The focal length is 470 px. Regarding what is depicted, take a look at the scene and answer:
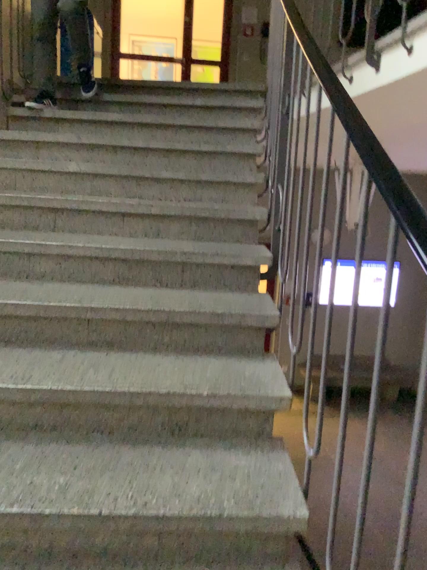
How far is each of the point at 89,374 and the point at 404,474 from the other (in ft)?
3.24

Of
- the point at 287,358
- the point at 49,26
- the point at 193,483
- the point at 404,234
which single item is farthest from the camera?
the point at 49,26

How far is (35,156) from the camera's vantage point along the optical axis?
2.61 meters

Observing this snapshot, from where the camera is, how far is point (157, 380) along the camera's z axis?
1430mm

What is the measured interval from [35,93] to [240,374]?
242 centimetres

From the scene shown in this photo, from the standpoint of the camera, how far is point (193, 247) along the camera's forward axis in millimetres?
1895

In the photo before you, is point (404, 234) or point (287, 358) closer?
point (404, 234)

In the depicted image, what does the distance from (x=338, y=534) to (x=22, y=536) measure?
71 centimetres

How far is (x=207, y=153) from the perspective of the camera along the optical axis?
8.81ft

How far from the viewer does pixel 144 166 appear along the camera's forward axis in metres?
2.53

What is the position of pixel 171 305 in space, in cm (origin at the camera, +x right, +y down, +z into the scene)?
(-15, 10, 173)

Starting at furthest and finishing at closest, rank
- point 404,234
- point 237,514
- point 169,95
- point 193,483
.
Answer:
point 169,95 > point 193,483 > point 237,514 > point 404,234

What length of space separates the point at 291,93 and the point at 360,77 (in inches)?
44.1

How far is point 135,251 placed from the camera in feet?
6.09

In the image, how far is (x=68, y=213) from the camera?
221 cm

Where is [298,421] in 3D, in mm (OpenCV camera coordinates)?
(252, 419, 1396)

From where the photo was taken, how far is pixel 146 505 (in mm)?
1078

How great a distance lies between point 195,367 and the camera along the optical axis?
151 cm

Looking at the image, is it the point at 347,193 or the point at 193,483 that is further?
the point at 193,483

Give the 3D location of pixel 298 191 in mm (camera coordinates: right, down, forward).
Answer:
(272, -277, 1504)

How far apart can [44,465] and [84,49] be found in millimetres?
2600

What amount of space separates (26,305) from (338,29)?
2.33m

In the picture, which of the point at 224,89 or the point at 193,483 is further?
the point at 224,89
